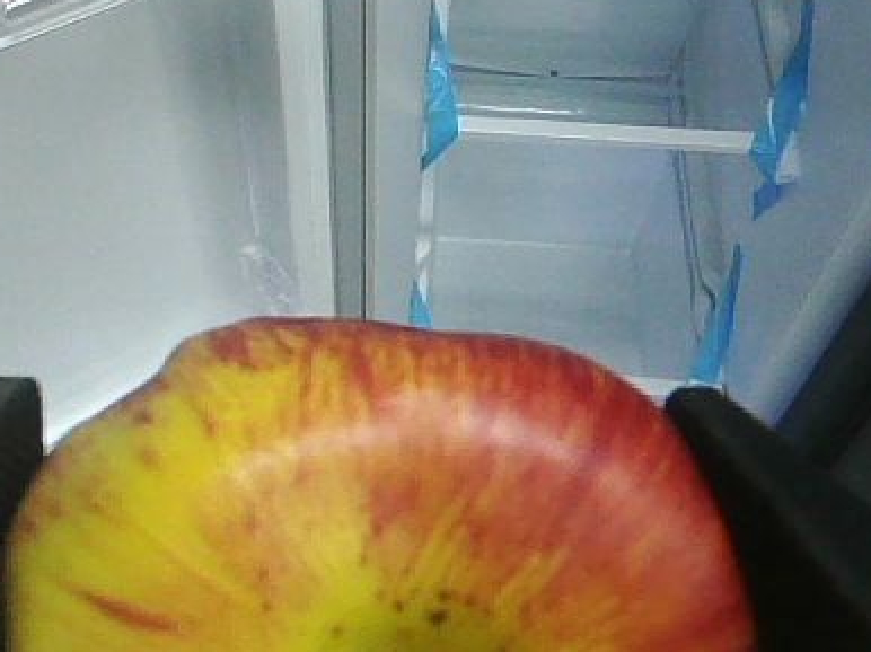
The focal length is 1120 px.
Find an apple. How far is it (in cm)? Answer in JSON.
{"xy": [348, 542], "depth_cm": 9.0}
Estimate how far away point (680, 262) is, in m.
1.012
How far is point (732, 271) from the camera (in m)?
0.900
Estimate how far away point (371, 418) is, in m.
0.094
